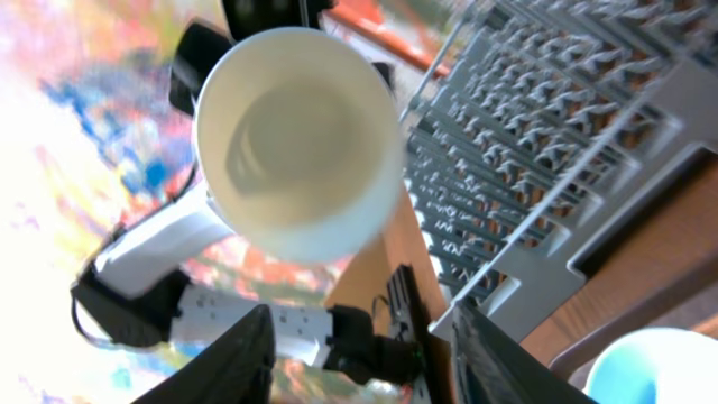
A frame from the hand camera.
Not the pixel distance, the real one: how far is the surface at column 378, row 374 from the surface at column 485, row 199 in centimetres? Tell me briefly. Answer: It comes to 29 cm.
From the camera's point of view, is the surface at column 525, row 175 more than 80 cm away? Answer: no
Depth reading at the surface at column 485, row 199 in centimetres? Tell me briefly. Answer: Looks like 53 cm.
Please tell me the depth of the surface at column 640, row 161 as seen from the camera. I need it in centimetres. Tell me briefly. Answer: 30 cm or so.
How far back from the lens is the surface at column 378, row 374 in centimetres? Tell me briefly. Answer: The camera is 50 cm from the surface at column 378, row 374.
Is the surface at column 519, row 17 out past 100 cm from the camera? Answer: no
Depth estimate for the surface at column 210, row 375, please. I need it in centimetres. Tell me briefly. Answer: Maybe 6 cm.
